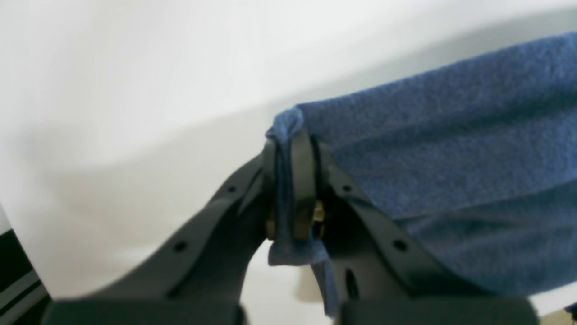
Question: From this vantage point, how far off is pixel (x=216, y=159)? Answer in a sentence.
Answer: Relative to the camera, pixel (x=216, y=159) sits at a depth of 21.1 centimeters.

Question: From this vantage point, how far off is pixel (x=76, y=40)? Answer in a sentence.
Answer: Relative to the camera, pixel (x=76, y=40) sits at a depth of 20.4 centimeters.

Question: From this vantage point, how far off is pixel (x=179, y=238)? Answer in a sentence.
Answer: Relative to the camera, pixel (x=179, y=238) sits at a depth of 6.4 centimeters.

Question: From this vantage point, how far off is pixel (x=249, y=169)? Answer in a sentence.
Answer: Relative to the camera, pixel (x=249, y=169) sits at a depth of 9.6 centimeters.

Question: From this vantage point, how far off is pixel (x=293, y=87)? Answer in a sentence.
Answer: Relative to the camera, pixel (x=293, y=87) sits at a depth of 17.9 centimeters.

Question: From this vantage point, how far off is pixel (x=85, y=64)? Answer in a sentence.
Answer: Relative to the camera, pixel (x=85, y=64) sits at a depth of 20.9 centimeters.

